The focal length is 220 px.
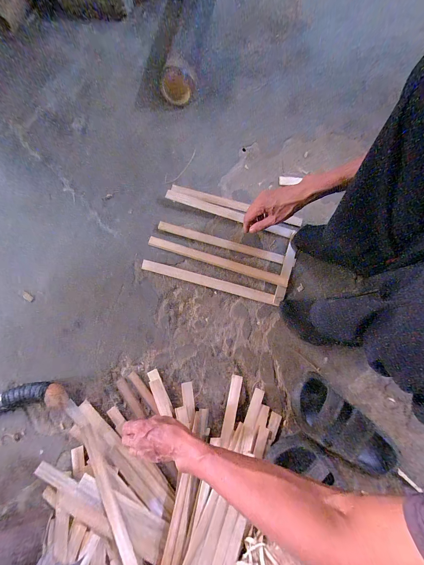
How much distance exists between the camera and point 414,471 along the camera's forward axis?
0.468m

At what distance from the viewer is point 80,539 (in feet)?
1.265

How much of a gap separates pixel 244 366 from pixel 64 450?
1.335 ft

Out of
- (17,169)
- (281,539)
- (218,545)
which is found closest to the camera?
(281,539)

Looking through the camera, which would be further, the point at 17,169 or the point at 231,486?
the point at 17,169

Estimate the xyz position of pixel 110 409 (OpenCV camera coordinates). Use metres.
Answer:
(-0.213, 0.269, 0.458)

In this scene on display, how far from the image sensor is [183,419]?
445 millimetres

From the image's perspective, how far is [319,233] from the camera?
505 millimetres

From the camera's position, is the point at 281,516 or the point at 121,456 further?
the point at 121,456

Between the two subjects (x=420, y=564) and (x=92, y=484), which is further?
(x=92, y=484)

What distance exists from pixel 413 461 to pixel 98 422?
26.92 inches

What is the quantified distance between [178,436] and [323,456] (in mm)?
295

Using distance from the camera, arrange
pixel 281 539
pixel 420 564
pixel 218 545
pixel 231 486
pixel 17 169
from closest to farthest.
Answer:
pixel 420 564, pixel 281 539, pixel 231 486, pixel 218 545, pixel 17 169

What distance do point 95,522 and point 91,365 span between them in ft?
0.912

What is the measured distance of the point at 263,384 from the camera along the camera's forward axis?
0.477 metres

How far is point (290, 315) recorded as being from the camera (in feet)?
1.623

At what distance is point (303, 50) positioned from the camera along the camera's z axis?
430 mm

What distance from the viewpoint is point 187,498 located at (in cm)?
42.4

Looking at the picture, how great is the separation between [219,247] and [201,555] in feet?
1.975

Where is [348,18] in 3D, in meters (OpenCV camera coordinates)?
(0.264, -0.509, 0.419)

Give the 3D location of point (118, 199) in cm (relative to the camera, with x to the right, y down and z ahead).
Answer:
(-23.3, -20.7, 54.0)

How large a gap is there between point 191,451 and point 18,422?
0.382 metres

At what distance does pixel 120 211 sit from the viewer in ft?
1.802
